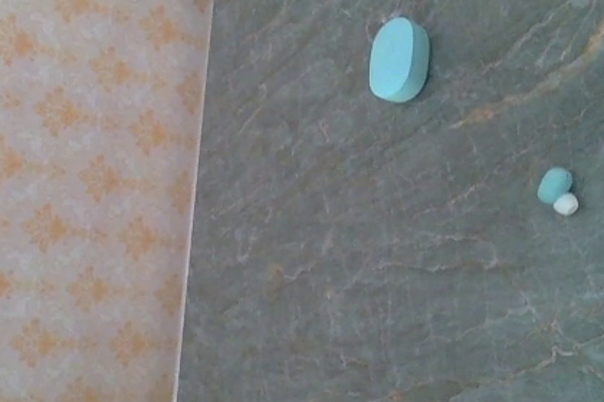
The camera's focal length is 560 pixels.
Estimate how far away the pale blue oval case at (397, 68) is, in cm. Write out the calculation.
Real span ≈ 5.9 cm
Edges: (392, 101), (406, 19)
Span in the image = √((406 - 392)² + (101 - 19)²) = 83 px
Distance = focal length × real span / span in the image = 560 × 5.9 / 83 = 39.8 cm
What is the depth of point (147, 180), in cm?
75.8
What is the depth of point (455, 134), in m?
0.39
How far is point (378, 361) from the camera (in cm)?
43.5
